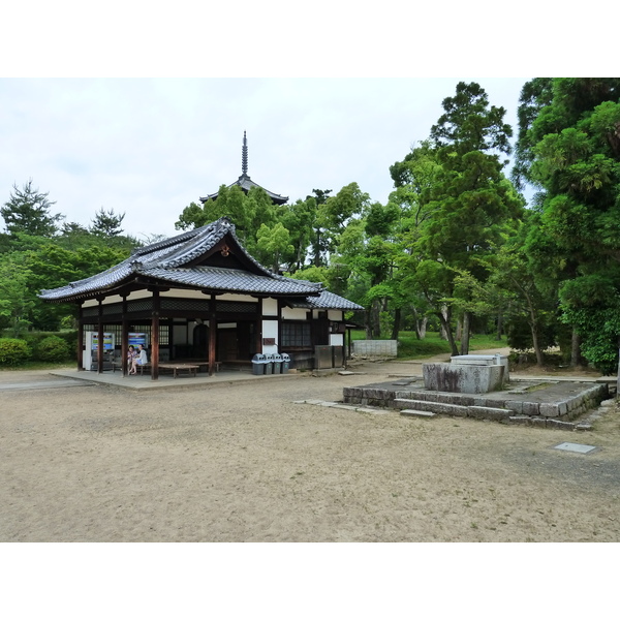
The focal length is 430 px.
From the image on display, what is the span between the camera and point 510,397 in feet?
27.2

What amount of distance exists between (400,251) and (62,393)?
17.7 metres

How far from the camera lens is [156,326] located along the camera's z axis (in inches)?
535

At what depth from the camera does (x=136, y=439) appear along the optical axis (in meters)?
6.79

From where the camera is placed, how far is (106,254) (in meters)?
24.0

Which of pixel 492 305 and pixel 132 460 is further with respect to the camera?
pixel 492 305

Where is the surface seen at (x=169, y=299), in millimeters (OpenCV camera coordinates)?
(-4612, -357, 14234)

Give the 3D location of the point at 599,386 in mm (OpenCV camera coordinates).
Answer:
(6702, 1780, 9992)

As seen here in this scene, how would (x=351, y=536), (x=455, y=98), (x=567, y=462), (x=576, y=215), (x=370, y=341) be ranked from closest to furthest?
(x=351, y=536) → (x=567, y=462) → (x=576, y=215) → (x=455, y=98) → (x=370, y=341)

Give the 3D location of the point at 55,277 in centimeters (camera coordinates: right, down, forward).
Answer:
(-1328, -170, 2253)

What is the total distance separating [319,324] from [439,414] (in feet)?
37.7

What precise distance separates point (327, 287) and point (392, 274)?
4055mm

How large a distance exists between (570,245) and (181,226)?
28.7 meters

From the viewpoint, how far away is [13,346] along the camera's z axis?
20.1m

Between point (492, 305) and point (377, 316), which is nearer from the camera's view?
point (492, 305)

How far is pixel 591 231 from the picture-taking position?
34.4 feet

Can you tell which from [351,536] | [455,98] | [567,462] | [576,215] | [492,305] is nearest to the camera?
[351,536]

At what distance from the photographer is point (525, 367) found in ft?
56.2

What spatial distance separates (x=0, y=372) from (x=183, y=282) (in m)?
11.6

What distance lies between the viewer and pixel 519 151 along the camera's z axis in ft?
66.3

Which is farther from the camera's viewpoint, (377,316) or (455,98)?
(377,316)

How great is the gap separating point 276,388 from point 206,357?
6382 millimetres

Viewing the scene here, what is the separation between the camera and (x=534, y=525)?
359cm
